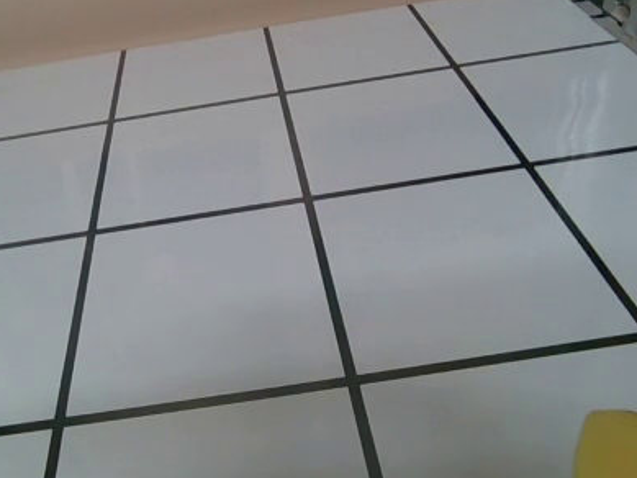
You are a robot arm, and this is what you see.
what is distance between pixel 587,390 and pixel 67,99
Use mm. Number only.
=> 324
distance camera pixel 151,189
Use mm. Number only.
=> 308
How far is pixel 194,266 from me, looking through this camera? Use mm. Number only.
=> 266
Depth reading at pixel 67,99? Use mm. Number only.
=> 386
